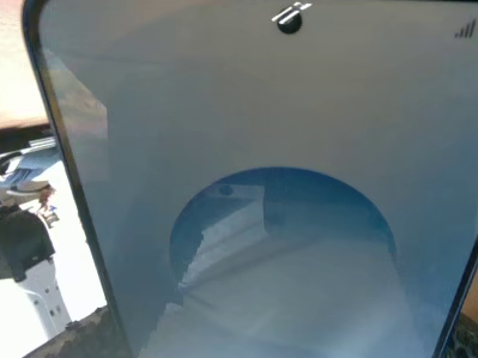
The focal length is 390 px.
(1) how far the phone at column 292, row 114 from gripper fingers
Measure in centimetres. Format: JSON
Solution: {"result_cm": 5.7}
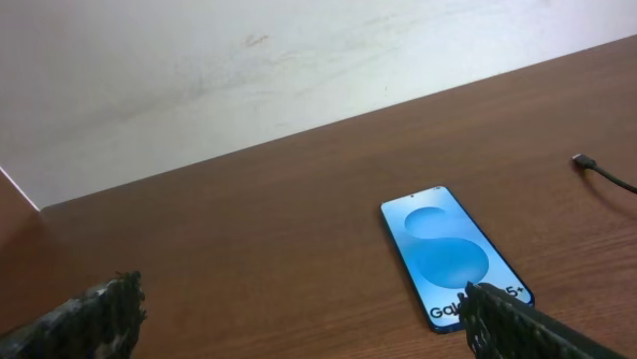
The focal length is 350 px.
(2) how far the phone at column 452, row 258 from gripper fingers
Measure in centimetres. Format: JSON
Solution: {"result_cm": 23.4}
